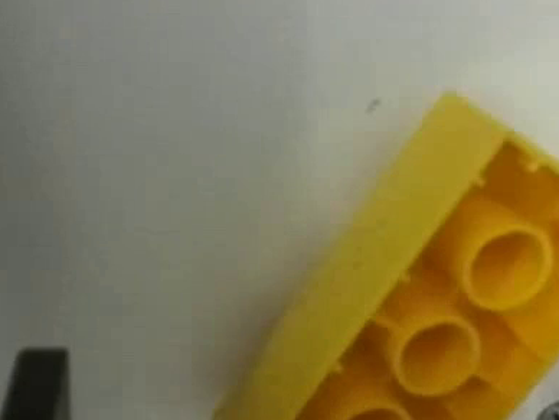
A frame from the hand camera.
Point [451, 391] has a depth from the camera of 17.9 cm.
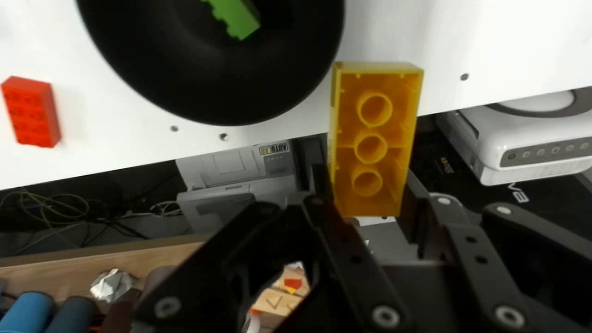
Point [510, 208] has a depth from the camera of 12.0 cm.
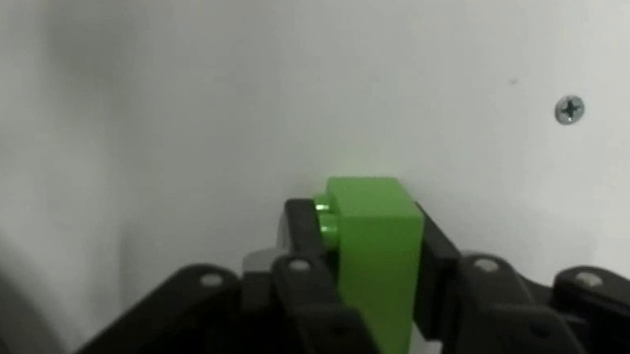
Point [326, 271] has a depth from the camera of 12.6 cm.
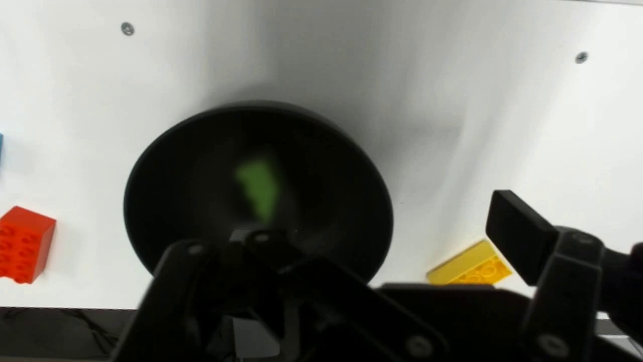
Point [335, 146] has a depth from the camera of 25.5 cm.
